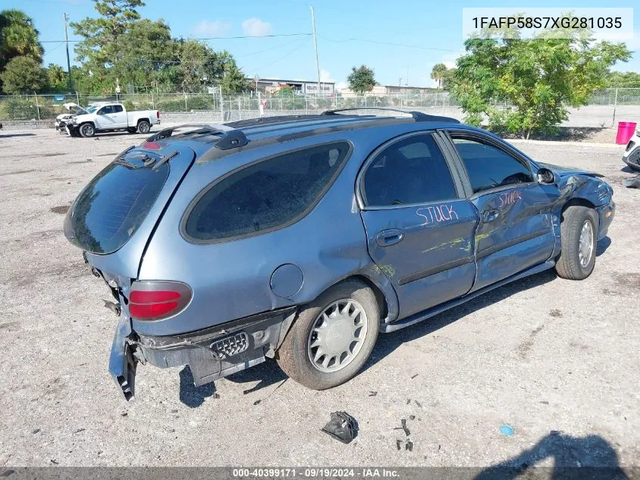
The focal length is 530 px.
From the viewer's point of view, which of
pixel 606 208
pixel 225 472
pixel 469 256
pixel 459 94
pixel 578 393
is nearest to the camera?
pixel 225 472

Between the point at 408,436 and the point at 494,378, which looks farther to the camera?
the point at 494,378

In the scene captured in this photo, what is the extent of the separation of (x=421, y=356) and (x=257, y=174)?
5.98 ft

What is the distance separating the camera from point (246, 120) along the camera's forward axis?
442cm

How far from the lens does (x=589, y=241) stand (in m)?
5.15

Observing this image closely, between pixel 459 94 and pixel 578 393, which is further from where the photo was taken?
pixel 459 94

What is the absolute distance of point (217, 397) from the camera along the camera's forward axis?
11.2 ft

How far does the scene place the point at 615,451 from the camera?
2.78 m

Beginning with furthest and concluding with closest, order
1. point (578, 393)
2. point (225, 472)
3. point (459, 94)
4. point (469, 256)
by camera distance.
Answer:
point (459, 94) → point (469, 256) → point (578, 393) → point (225, 472)

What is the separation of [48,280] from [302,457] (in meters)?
4.03

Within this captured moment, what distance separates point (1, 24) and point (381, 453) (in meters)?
53.0

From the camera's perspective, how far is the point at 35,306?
4.96m

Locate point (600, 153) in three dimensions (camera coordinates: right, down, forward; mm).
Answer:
(8074, -2484, 15131)

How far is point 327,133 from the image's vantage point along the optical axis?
3.49 meters

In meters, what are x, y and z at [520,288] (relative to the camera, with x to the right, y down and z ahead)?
(1.92, 0.46, 5.03)

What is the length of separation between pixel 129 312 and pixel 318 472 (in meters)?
1.33

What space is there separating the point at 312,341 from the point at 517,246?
6.78 ft

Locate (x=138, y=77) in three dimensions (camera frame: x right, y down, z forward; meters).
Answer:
(-20.88, -18.65, 60.48)

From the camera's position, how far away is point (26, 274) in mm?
5873

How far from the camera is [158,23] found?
205 feet

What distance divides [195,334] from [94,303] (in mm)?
2605

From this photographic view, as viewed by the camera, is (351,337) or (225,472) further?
(351,337)

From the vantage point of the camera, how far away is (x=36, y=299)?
5.15m
